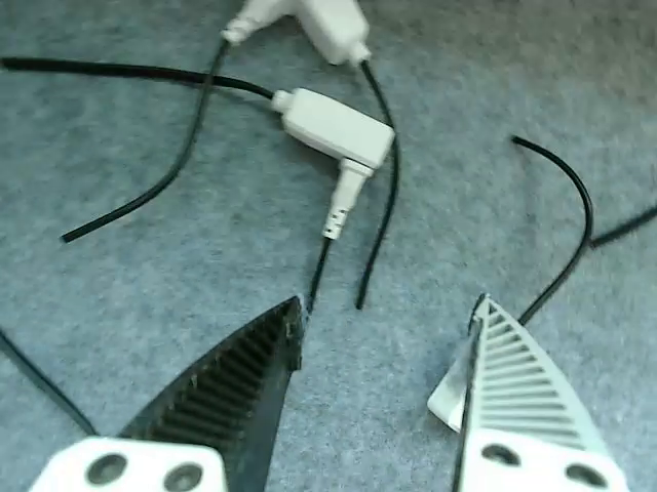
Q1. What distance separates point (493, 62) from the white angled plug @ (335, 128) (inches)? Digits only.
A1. 3.9

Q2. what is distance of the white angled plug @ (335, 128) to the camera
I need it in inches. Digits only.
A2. 8.4

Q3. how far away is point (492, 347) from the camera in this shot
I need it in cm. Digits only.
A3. 10.6

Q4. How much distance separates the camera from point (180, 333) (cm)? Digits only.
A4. 22.9

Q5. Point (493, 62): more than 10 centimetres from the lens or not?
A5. yes

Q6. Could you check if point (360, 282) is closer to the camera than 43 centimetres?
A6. yes

